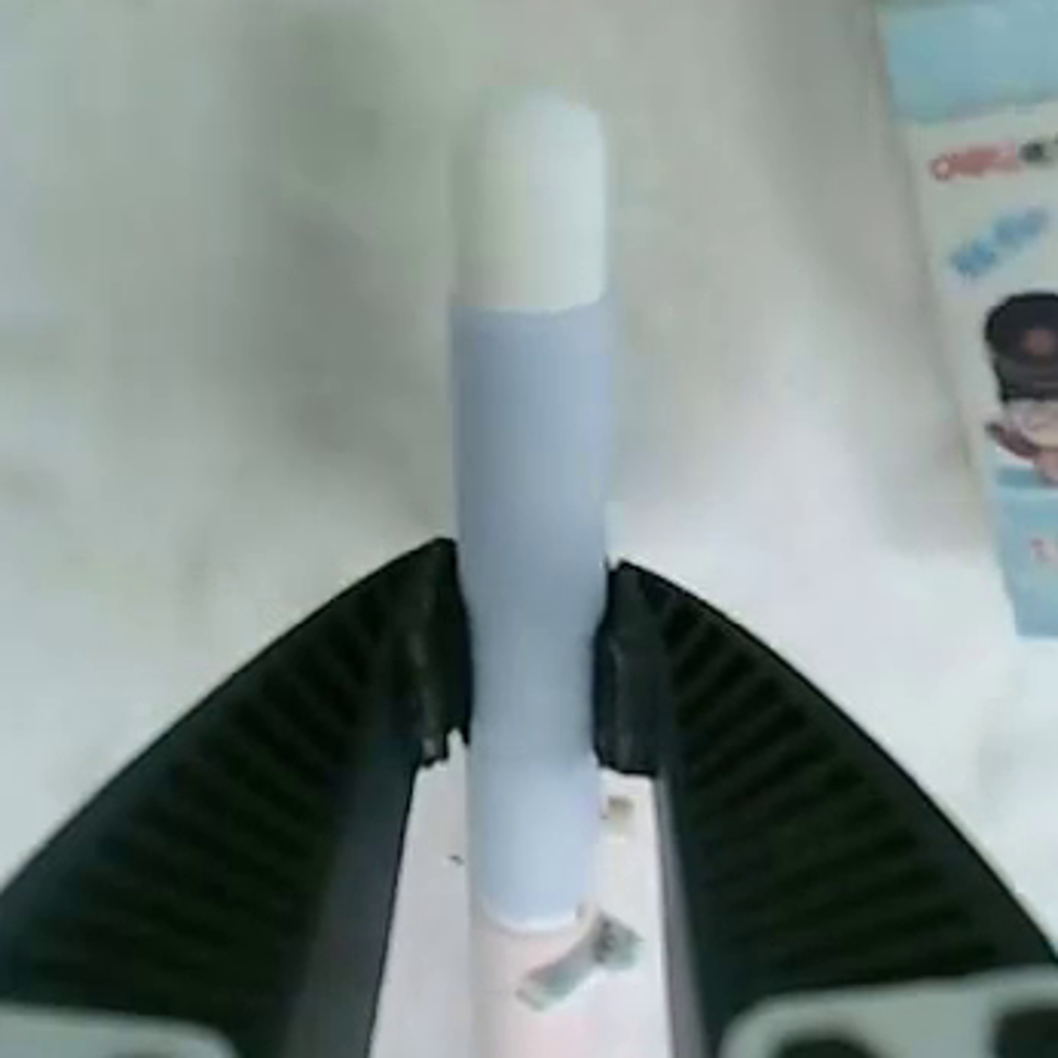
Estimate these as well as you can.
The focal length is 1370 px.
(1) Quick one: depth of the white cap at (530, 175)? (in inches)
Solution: 4.8 in.
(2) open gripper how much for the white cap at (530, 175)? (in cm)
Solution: 1.4 cm.
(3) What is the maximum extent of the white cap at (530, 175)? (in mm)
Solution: 19 mm.
